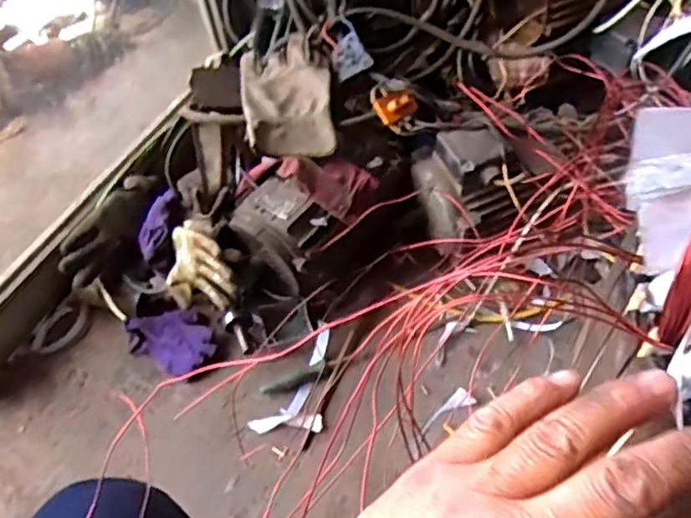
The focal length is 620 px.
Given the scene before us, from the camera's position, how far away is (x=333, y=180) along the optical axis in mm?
856

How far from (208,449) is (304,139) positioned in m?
0.46

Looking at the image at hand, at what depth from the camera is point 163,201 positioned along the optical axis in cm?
93.2

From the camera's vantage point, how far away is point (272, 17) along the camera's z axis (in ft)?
3.42

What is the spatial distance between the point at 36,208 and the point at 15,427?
0.40 metres

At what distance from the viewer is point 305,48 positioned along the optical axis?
932 millimetres

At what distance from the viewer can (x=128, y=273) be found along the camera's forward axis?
969 mm

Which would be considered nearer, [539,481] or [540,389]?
[539,481]

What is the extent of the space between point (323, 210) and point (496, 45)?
0.41 meters

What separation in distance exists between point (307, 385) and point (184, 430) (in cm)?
18.3

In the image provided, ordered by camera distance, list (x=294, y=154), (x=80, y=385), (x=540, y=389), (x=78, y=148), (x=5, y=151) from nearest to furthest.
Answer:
(x=540, y=389) → (x=294, y=154) → (x=80, y=385) → (x=78, y=148) → (x=5, y=151)

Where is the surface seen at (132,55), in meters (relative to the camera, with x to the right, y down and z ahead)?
(-0.442, -0.423, 1.296)

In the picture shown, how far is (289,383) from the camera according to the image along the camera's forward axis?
0.89 metres

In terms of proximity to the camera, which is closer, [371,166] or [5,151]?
[371,166]

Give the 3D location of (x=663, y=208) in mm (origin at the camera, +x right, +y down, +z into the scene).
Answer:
(125, -20, 245)

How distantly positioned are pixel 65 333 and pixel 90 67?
61.6cm

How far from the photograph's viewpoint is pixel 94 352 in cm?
93.5

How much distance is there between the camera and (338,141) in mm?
874

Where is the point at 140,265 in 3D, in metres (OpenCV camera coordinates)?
(-0.323, 0.010, 0.981)

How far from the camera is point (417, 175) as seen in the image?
925 millimetres

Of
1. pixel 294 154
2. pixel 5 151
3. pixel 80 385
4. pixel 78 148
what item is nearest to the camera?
pixel 294 154

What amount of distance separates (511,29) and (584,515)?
3.184ft
